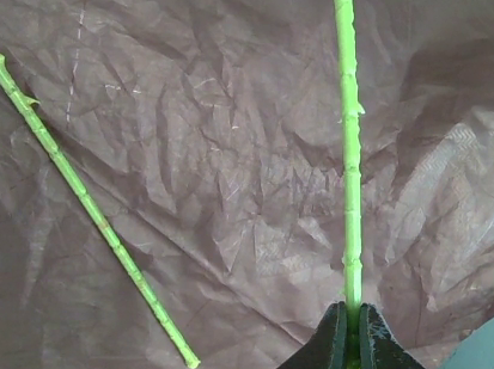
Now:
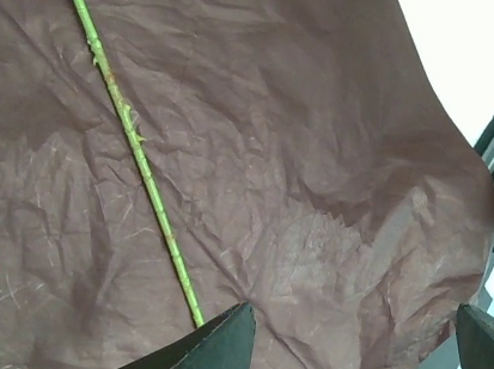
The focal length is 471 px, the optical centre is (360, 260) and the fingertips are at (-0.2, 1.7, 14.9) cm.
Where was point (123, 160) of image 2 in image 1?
[15, 132]
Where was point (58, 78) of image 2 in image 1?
out of view
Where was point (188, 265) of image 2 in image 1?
[138, 254]
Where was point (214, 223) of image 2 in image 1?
[167, 199]
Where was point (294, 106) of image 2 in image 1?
[269, 26]
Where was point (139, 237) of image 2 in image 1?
[61, 227]
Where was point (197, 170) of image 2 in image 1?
[131, 131]
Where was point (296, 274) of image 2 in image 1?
[290, 248]
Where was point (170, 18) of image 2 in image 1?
out of view
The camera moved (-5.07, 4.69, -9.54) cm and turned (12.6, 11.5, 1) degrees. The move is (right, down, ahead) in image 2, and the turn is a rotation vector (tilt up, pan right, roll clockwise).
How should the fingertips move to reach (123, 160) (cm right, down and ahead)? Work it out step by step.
Same point in image 1: (15, 132)
Lens distortion: small
With the camera's turn undone = (15, 132) rotated by (-12.6, -11.5, -1) degrees = (-141, 233)
Disparity in x = -141 - 123 = -264 px
Pixels from centre = -141 - 360 = -501 px
Depth = (focal length * move right - pixels from centre * move ahead) / disparity = (471 * (-5.07) - (-501) * (-9.54)) / (-264) = (-2387.97 - 4779.54) / (-264) = -7167.51 / (-264) = 27.1 cm
Right of the camera = (x - centre x) * depth / focal length = (123 - 360) * 27.1 / 471 = -13.6 cm
Down from the camera = (y - centre y) * depth / focal length = (160 - 260) * 27.1 / 471 = -5.8 cm
Offset = (right, down, depth) - fingertips = (-13.6, -5.8, 27.1) - (-0.2, 1.7, 14.9) = (-13.4, -7.5, 12.2) cm
Between the fingers? no
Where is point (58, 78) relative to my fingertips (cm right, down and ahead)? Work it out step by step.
Same point in image 1: out of view, so can't triangulate
Depth ~ 24.4 cm
Right of the camera ~ -15.9 cm
Down from the camera ~ -9.6 cm
Offset = (right, down, depth) - fingertips = (-15.9, -9.6, 24.4) - (-0.2, 1.7, 14.9) = (-15.7, -11.3, 9.5) cm
Between the fingers? no
